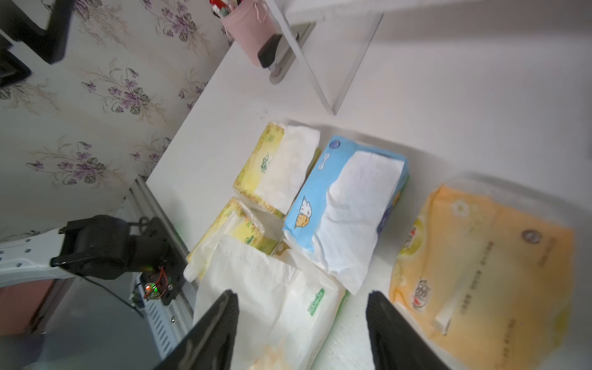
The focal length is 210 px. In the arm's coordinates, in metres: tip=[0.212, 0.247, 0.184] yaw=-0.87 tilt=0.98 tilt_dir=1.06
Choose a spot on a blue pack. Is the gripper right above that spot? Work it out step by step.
Blue pack: at (303, 219)
Spot straight below the gripper: (357, 294)
Gap right in the picture: about -0.061 m
Gap up in the picture: about 0.075 m
Picture right, in the arm's axes = (cos(yaw), sin(yaw)) = (cos(-0.87), sin(-0.87)) = (0.645, -0.764)
Picture up, in the arm's axes = (-sin(yaw), cos(yaw)) = (0.764, 0.645)
Move = gap right * picture right + gap up * picture up = -0.061 * (0.645, -0.764) + 0.075 * (0.764, 0.645) = (0.018, 0.095) m
New position = tip + move = (0.212, 0.247) + (0.018, 0.095) = (0.230, 0.342) m
Distance to move = sqrt(0.018^2 + 0.095^2) = 0.097 m
Lined up (within 0.02 m)? 0.097 >= 0.02, so no
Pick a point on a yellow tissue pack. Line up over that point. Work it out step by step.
Yellow tissue pack: at (482, 283)
Spot straight below the gripper: (357, 294)
Gap right in the picture: about 0.097 m
Gap up in the picture: about 0.008 m
Picture right, in the arm's axes = (cos(yaw), sin(yaw)) = (cos(-0.87), sin(-0.87)) = (0.645, -0.764)
Picture up, in the arm's axes = (-sin(yaw), cos(yaw)) = (0.764, 0.645)
Move = gap right * picture right + gap up * picture up = 0.097 * (0.645, -0.764) + 0.008 * (0.764, 0.645) = (0.069, -0.069) m
New position = tip + move = (0.212, 0.247) + (0.069, -0.069) = (0.281, 0.178) m
Distance to move = sqrt(0.069^2 + (-0.069)^2) = 0.098 m
Already lined up (within 0.02 m)? 0.098 >= 0.02, so no
